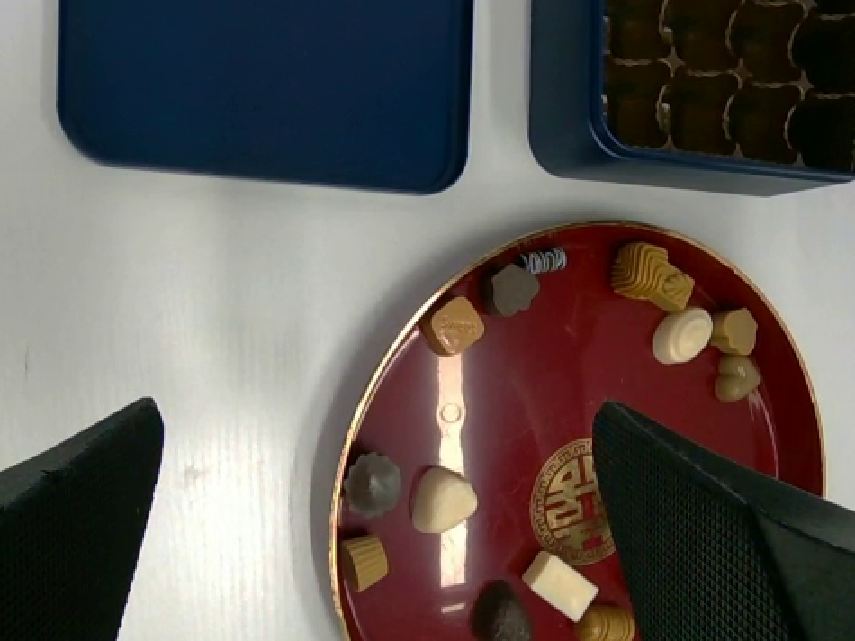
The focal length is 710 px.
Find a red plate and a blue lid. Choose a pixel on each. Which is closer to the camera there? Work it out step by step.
Red plate: at (501, 413), depth ≈ 36.8 cm
Blue lid: at (252, 38), depth ≈ 32.5 cm
Compare the depths: 32.5 < 36.8
Closer: blue lid
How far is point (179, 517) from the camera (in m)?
0.321
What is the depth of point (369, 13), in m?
0.343
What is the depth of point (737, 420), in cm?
42.0
